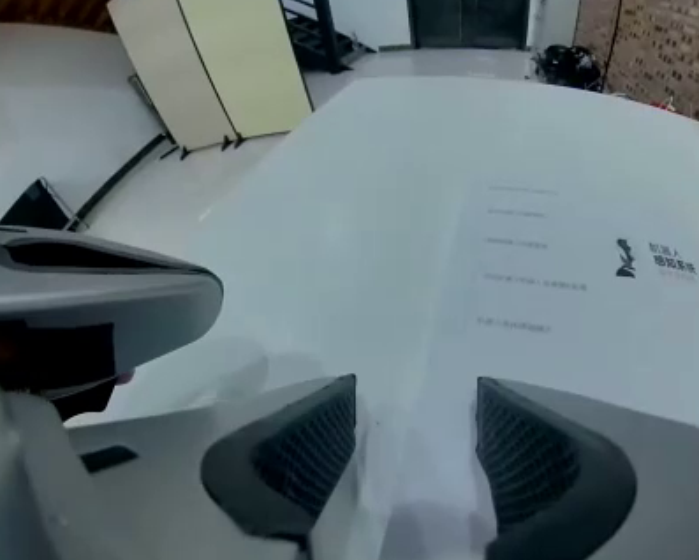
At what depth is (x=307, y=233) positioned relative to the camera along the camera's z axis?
8.03 inches

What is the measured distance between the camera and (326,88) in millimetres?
2907

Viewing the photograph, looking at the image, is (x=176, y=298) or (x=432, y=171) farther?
(x=432, y=171)

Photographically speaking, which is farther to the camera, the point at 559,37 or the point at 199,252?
the point at 559,37

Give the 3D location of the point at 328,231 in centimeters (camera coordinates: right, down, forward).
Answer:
(-1.6, -3.6, 19.8)

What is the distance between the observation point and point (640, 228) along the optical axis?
115 mm

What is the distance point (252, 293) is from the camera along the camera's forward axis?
0.611 ft

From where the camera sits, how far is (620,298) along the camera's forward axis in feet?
0.332

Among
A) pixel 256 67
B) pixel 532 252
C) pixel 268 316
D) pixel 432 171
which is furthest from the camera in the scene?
pixel 256 67

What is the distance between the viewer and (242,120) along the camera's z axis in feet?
7.232

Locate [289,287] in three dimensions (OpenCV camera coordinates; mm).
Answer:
(-39, 5, 178)

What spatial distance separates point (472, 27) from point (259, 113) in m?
3.813

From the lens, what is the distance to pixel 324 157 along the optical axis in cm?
26.5

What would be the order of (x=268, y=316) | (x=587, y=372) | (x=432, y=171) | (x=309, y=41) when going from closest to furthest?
(x=587, y=372) < (x=268, y=316) < (x=432, y=171) < (x=309, y=41)

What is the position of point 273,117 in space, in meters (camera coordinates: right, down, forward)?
(-0.718, -1.388, 2.096)

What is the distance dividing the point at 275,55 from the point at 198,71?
2.704ft

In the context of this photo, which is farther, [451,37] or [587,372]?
[451,37]

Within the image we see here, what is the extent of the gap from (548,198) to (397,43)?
5289 millimetres

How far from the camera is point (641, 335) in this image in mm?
87

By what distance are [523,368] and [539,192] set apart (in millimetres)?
138

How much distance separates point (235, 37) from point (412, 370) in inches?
98.91

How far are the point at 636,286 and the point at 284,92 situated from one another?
7.972 ft

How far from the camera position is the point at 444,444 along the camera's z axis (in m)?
0.103
